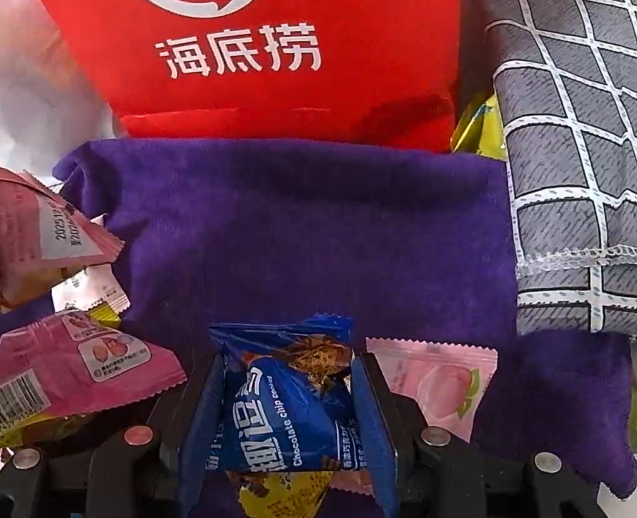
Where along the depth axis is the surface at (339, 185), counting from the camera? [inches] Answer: It's 8.2 inches away.
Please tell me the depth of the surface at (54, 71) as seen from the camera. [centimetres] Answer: It's 21.1 centimetres away.
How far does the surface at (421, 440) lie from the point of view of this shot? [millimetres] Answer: The depth is 76 millimetres.
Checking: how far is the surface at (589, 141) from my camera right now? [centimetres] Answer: Roughly 14.1 centimetres from the viewpoint.
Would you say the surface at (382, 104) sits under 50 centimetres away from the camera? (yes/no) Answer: yes
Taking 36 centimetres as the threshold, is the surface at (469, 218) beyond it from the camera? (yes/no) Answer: no
